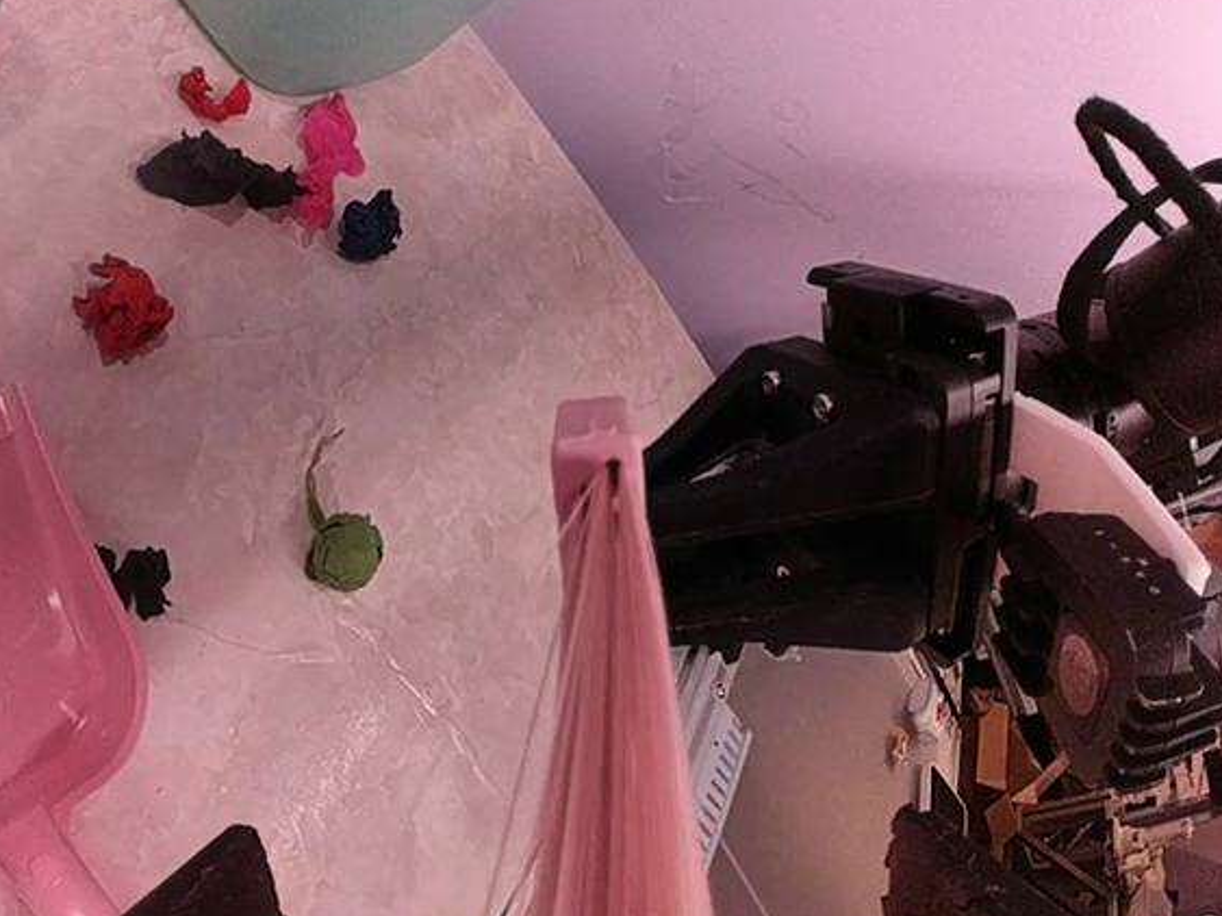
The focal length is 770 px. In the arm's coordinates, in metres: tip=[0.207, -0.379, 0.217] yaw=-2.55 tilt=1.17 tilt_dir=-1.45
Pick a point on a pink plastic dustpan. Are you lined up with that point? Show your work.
Pink plastic dustpan: pixel (9, 660)
Where the gripper would land if it went straight down: (142, 842)
Error right in the image ~ -0.059 m
Error up in the image ~ 0.050 m
Image right, in the arm's axes = (cos(yaw), sin(yaw)) = (cos(-2.55), sin(-2.55)) = (-0.830, -0.558)
Image up, in the arm's axes = (-sin(yaw), cos(yaw)) = (0.558, -0.830)
Move = error right * image right + error up * image up = -0.059 * (-0.830, -0.558) + 0.050 * (0.558, -0.830) = (0.077, -0.009) m
Target = tip + move = (0.207, -0.379) + (0.077, -0.009) = (0.284, -0.388) m
Length of the move = sqrt(0.077**2 + (-0.009)**2) = 0.078 m
Lined up (within 0.02 m)? 0.078 >= 0.02, so no
